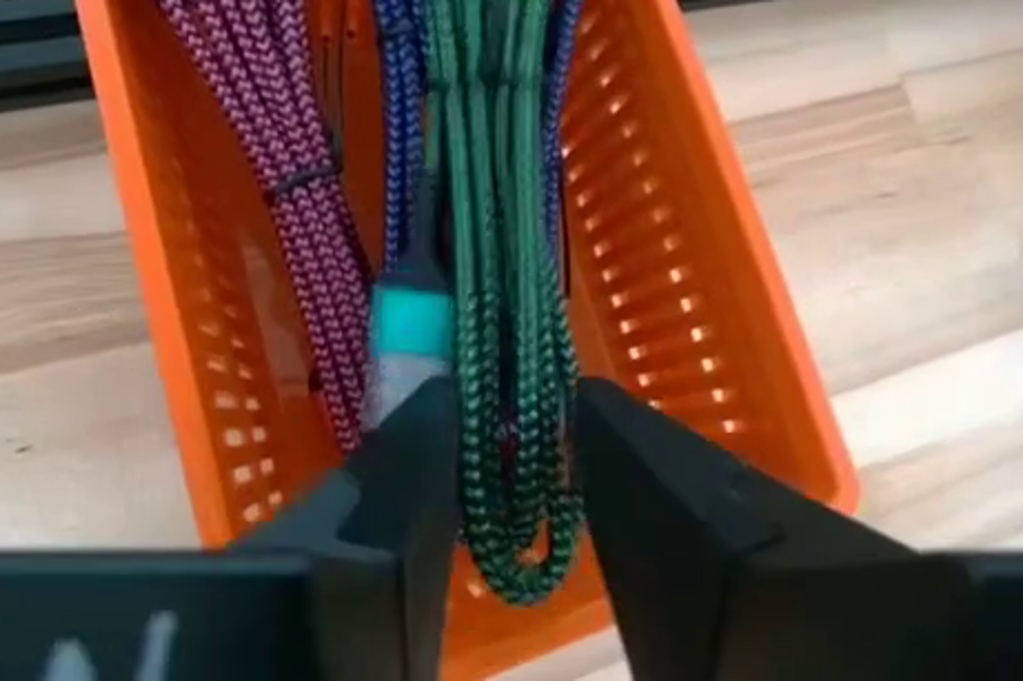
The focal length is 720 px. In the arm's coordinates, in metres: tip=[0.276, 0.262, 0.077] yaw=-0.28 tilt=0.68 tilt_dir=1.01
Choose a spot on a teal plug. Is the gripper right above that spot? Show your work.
Teal plug: pixel (409, 327)
Where the gripper would land: (523, 413)
Offset right in the picture ~ -0.017 m
Offset up in the picture ~ 0.014 m
Picture right, in the arm's axes = (cos(yaw), sin(yaw)) = (cos(-0.28), sin(-0.28)) = (0.961, -0.276)
Picture up, in the arm's axes = (-sin(yaw), cos(yaw)) = (0.276, 0.961)
Move = offset right * picture right + offset up * picture up = -0.017 * (0.961, -0.276) + 0.014 * (0.276, 0.961) = (-0.012, 0.018) m
Goal = tip + move = (0.276, 0.262) + (-0.012, 0.018) = (0.264, 0.280) m
Length of the move = sqrt((-0.012)**2 + 0.018**2) = 0.022 m
Lined up (within 0.02 m)? 0.022 >= 0.02, so no
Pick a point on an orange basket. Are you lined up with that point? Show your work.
Orange basket: pixel (715, 327)
Where the gripper would land: (523, 413)
Offset right in the picture ~ 0.054 m
Offset up in the picture ~ 0.024 m
Picture right, in the arm's axes = (cos(yaw), sin(yaw)) = (cos(-0.28), sin(-0.28)) = (0.961, -0.276)
Picture up, in the arm's axes = (-sin(yaw), cos(yaw)) = (0.276, 0.961)
Move = offset right * picture right + offset up * picture up = 0.054 * (0.961, -0.276) + 0.024 * (0.276, 0.961) = (0.059, 0.008) m
Goal = tip + move = (0.276, 0.262) + (0.059, 0.008) = (0.335, 0.270) m
Length of the move = sqrt(0.059**2 + 0.008**2) = 0.060 m
Lined up (within 0.02 m)? 0.060 >= 0.02, so no
